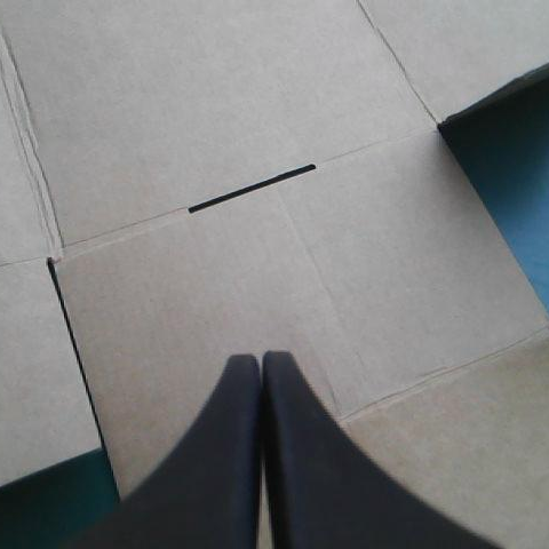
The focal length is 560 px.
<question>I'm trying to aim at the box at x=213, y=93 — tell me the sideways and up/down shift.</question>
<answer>Left by 1.9 centimeters, up by 4.6 centimeters.</answer>
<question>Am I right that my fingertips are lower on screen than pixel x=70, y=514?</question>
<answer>No.</answer>
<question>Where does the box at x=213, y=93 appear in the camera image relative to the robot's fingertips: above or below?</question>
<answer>Above.</answer>
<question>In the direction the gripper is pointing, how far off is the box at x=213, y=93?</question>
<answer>16.9 centimeters.</answer>
